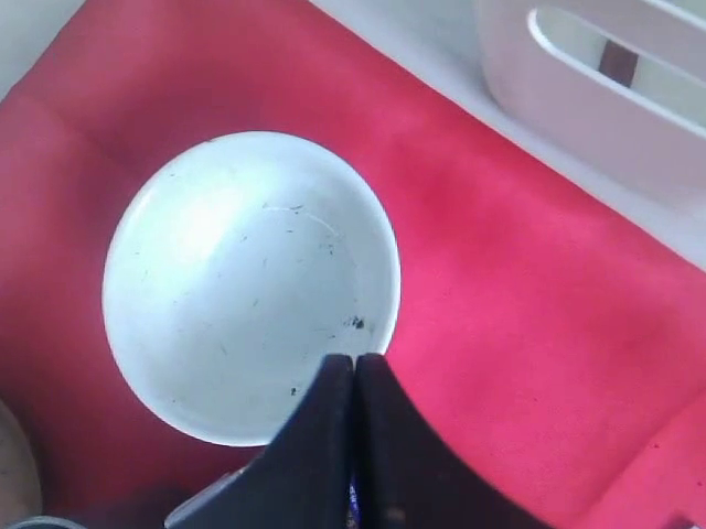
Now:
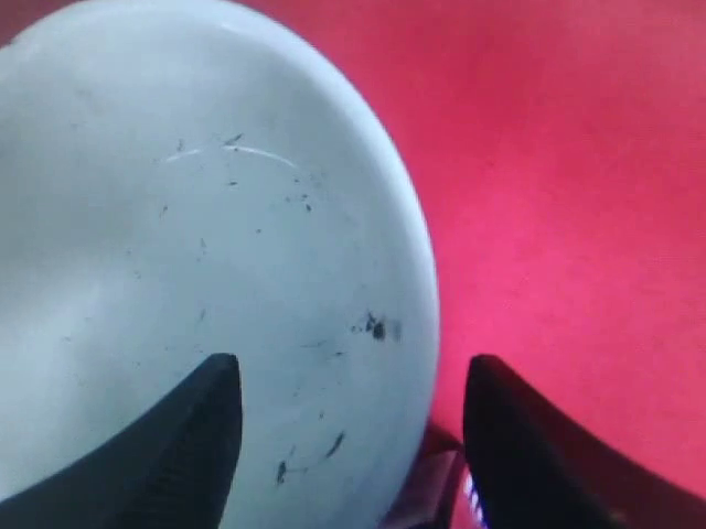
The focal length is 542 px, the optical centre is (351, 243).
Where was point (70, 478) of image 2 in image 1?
on the gripper
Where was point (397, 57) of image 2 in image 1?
[395, 184]
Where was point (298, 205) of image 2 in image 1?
[325, 250]
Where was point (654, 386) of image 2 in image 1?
[495, 375]
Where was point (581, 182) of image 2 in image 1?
[476, 265]
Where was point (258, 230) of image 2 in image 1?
[299, 260]
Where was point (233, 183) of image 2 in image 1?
[290, 231]
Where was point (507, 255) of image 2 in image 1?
[434, 296]
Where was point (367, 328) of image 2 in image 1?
[353, 324]
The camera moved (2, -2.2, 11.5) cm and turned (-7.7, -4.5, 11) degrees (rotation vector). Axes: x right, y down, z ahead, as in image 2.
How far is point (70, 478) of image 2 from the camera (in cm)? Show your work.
In image 1: it moves with the camera, so can't triangulate
Estimated depth ≈ 7.1 cm
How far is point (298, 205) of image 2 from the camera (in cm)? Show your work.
In image 1: (325, 250)
Lens distortion: small
Without the rotation = (325, 250) rotated by (7.7, 4.5, -11) degrees = (362, 178)
Parallax in x = 362 − 298 = 64 px
Pixels from centre = 362 − 351 = 11 px
Depth = (focal length × move right − pixels from centre × move ahead) ÷ parallax = (542 × 2 − 11 × 11.5) ÷ 64 = (1084 − 126.5) ÷ 64 = 957.5 ÷ 64 = 15.0 cm
